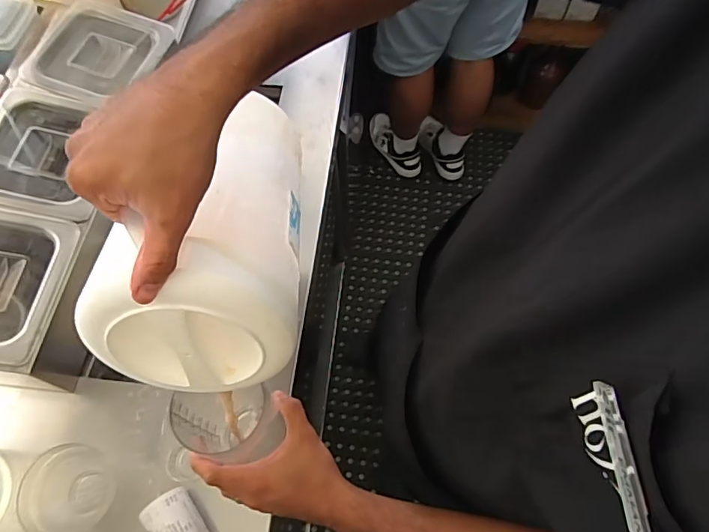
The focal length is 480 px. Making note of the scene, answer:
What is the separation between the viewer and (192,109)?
27.2 centimetres

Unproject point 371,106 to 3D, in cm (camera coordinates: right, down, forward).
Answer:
(5.8, -54.9, 166.2)

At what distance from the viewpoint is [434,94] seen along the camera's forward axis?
5.403ft

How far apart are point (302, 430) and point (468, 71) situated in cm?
136.7

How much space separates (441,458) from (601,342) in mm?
193

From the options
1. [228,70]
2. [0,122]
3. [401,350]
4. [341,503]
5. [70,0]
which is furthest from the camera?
[70,0]

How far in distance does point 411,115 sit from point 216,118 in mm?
1515

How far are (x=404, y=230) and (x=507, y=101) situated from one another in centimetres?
56.4

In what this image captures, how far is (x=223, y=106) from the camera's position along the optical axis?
27.9cm

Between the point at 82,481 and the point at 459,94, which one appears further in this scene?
the point at 459,94

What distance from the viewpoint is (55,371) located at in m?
0.60

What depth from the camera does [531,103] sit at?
5.288ft

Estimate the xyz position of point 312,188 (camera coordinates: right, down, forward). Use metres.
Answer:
(-0.067, -0.123, 0.765)

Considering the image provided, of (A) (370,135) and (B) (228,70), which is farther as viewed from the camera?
(A) (370,135)

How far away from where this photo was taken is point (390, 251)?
155.5 centimetres

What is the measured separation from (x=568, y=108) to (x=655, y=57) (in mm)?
52

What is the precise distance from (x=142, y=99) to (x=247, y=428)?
39.5cm

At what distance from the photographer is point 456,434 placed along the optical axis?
0.38m

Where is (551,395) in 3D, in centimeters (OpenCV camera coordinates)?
(12.2, 8.0, 30.1)

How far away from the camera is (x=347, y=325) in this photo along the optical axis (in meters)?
1.45

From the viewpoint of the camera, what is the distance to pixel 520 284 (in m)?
0.30

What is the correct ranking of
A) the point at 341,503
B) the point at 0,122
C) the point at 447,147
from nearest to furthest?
1. the point at 341,503
2. the point at 0,122
3. the point at 447,147

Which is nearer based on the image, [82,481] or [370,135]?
[82,481]
